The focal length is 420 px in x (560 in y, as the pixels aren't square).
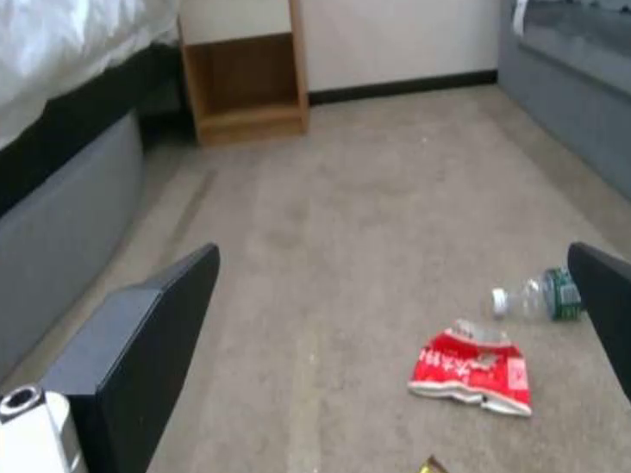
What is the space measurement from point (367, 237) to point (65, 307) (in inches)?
24.90

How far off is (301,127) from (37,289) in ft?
3.18

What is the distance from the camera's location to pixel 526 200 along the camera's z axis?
39.11 inches

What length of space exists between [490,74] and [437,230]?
110.7cm

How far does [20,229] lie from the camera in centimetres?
78.6

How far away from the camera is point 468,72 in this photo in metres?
1.79

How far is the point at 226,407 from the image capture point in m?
0.64

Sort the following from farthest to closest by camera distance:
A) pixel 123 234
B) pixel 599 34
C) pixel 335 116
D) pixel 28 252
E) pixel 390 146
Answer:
pixel 335 116 > pixel 390 146 > pixel 123 234 > pixel 599 34 > pixel 28 252

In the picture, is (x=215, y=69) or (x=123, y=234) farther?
(x=215, y=69)

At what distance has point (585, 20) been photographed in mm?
993

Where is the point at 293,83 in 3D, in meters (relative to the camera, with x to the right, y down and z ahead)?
(-0.087, -0.479, 1.787)

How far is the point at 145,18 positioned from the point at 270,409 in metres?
0.97

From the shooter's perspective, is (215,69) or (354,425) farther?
(215,69)

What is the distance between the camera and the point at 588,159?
1.07 meters

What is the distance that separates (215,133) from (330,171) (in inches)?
21.21

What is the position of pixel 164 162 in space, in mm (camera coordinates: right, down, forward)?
(-523, -193, 1536)

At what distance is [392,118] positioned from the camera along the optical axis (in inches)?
63.46

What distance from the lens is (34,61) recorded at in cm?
76.7

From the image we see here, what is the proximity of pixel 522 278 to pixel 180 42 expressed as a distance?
1237 millimetres

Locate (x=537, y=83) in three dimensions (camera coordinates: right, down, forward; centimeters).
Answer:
(72.7, -37.7, 132.2)

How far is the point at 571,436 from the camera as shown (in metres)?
0.51

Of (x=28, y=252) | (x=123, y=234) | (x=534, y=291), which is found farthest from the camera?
(x=123, y=234)

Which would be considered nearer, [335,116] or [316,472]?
[316,472]
